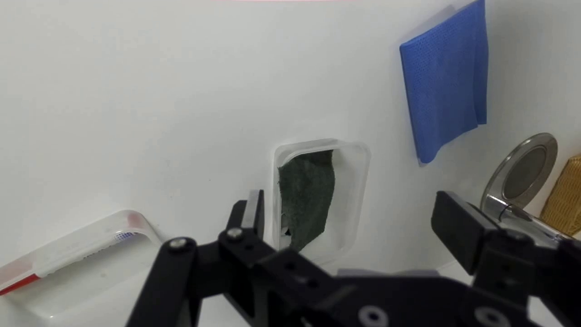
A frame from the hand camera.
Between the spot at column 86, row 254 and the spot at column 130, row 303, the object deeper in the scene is the spot at column 130, row 303.
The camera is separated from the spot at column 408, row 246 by 57.1 cm.
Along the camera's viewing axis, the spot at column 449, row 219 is 15.1 cm out.
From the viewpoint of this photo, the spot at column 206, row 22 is 28.9 cm away.
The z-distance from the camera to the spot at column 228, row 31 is 30.0 cm.
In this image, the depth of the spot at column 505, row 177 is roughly 60.9 cm.
